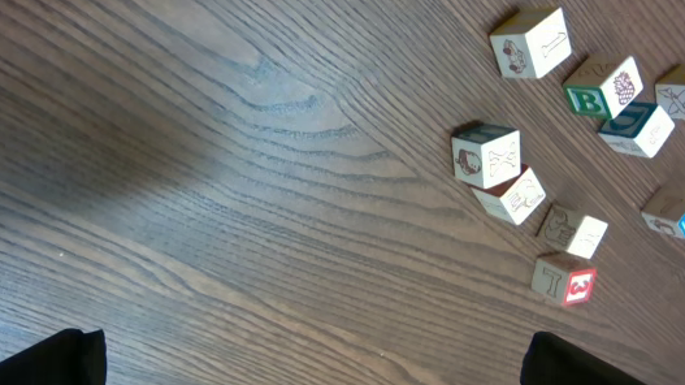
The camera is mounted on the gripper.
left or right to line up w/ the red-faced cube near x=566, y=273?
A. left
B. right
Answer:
B
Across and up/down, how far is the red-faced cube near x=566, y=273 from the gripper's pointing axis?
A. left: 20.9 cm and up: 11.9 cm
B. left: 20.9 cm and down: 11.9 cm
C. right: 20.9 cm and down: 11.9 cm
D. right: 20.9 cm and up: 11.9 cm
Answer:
C
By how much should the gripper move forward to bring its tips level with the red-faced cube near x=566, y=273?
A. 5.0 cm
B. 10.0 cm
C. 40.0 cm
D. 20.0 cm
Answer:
D
